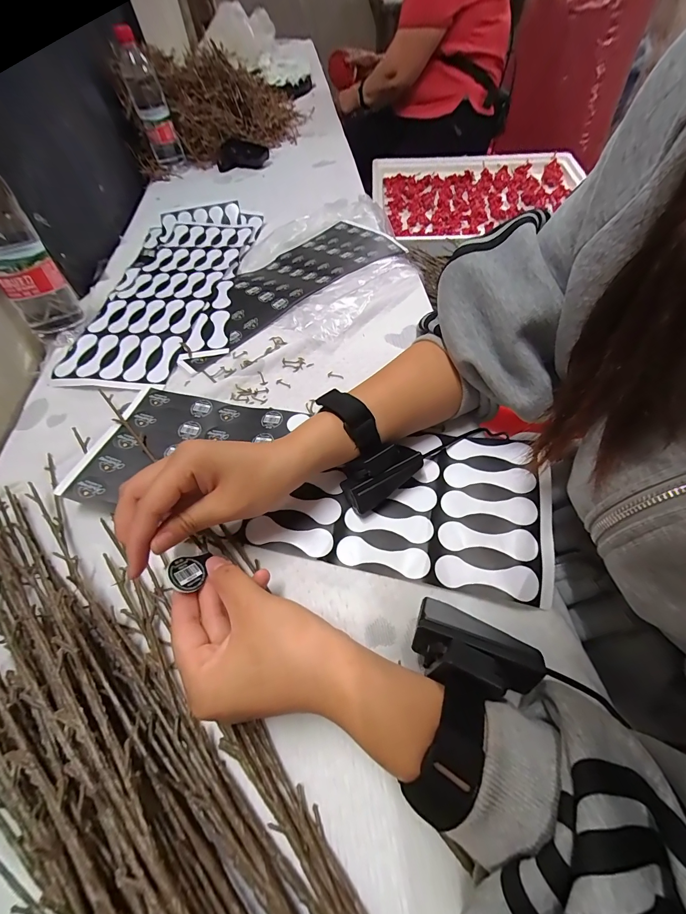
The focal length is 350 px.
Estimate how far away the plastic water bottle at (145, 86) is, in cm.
76.8
